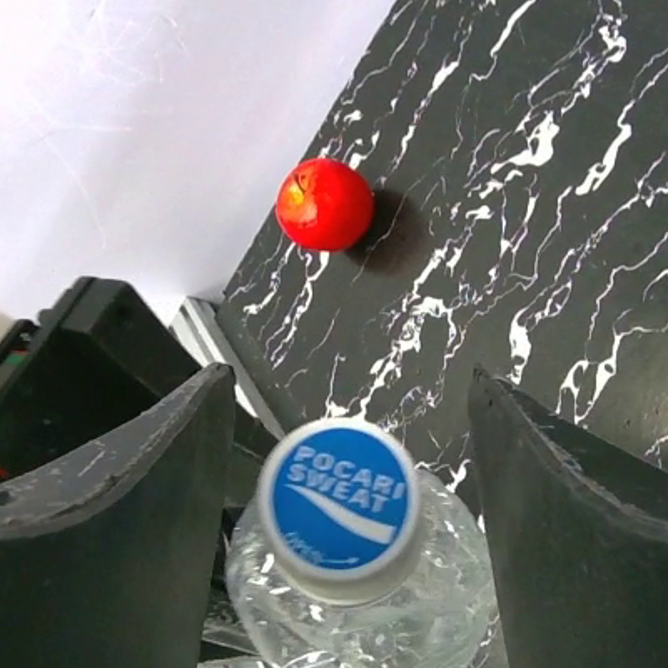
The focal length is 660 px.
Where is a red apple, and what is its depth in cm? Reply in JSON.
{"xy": [326, 201], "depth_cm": 51.8}
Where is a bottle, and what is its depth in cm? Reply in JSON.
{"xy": [363, 592], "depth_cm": 11.6}
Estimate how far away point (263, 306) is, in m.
0.639
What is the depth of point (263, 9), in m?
0.592
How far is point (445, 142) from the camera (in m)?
0.521
